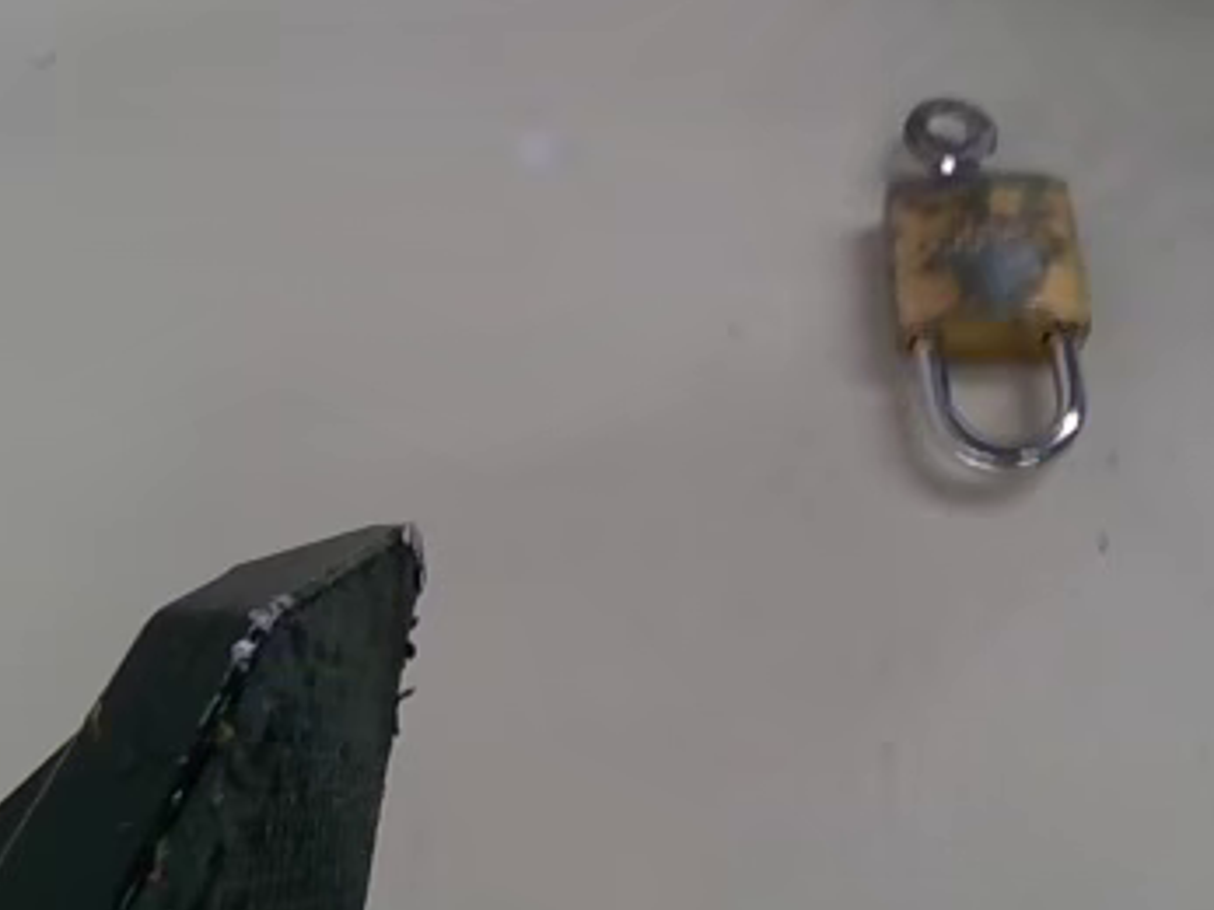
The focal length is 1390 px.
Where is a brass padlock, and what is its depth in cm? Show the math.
Position in the image: (988, 267)
Edge pixels: (893, 297), (1084, 270)
Size in the image = √((1084 - 893)² + (297 - 270)²) = 193 px
Actual size ≈ 2.3 cm
Distance = focal length × actual size / size in the image = 1390 × 2.3 / 193 = 16.6 cm
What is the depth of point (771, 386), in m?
0.165
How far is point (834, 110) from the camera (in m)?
0.185
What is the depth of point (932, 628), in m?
0.148
